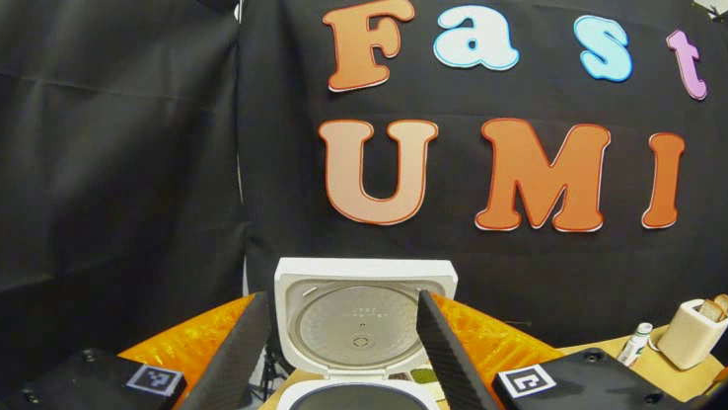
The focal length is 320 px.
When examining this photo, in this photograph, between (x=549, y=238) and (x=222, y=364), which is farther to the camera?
(x=549, y=238)

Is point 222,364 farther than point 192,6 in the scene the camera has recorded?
No

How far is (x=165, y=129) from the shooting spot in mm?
629

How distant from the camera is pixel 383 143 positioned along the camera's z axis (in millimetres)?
812

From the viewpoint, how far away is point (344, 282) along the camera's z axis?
38.4cm

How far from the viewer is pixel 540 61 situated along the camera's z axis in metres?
0.639

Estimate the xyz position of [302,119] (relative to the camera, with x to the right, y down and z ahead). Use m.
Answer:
(-0.181, -0.286, 0.885)

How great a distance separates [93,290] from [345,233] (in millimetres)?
677

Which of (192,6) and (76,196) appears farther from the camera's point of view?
(192,6)

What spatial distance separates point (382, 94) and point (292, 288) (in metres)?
0.632

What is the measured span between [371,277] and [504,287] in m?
0.552

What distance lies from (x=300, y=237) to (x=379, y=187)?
317 millimetres

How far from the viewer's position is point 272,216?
0.963 meters

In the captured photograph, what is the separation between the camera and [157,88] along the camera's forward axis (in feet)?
1.911

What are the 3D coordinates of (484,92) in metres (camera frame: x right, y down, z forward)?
(0.310, -0.310, 0.705)

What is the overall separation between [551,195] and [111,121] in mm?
1016

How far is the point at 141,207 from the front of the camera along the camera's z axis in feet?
1.895

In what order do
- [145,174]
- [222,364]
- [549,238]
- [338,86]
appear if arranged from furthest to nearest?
[338,86]
[549,238]
[145,174]
[222,364]

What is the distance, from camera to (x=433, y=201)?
31.14 inches

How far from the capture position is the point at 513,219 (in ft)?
2.387

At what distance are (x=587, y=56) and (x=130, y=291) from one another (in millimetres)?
1292

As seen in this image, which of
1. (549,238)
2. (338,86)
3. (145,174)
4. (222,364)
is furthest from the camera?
(338,86)

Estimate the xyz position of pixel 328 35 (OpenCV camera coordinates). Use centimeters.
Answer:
(-9.8, -56.9, 80.8)
